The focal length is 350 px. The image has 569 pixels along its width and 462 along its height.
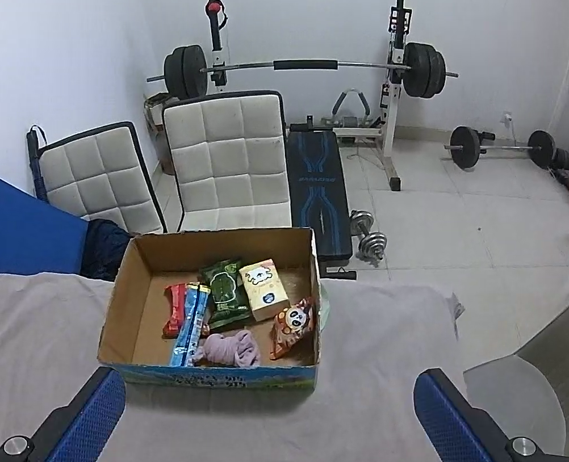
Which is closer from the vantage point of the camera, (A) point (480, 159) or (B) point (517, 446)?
(B) point (517, 446)

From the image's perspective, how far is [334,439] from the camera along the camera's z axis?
0.45 m

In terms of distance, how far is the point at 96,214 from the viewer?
1128 mm

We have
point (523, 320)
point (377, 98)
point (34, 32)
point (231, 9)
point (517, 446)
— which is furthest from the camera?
point (377, 98)

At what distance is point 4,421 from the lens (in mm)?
433

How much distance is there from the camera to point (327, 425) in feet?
1.55

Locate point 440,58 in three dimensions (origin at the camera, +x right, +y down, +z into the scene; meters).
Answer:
(0.802, -0.904, 1.522)

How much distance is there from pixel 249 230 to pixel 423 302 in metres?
0.35

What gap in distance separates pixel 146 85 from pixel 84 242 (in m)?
1.22

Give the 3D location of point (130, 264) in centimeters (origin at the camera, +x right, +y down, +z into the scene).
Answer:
(-27.9, 5.6, 59.3)

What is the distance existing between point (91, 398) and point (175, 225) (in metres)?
1.35

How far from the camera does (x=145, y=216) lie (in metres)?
1.18

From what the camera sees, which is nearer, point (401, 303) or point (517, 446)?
point (517, 446)

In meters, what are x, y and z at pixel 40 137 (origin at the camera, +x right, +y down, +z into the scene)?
(-0.819, -0.342, 0.955)

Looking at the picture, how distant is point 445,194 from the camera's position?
190.2cm

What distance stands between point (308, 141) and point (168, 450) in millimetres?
1738

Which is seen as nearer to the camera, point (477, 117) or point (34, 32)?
point (34, 32)

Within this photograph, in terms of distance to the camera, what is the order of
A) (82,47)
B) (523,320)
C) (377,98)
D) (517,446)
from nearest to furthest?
1. (517,446)
2. (82,47)
3. (523,320)
4. (377,98)

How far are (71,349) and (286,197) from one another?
2.893 ft

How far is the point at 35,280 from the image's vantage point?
0.67m

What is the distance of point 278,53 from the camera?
6.145ft

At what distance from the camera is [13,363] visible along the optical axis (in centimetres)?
52.2

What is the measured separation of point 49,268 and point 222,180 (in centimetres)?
65.2
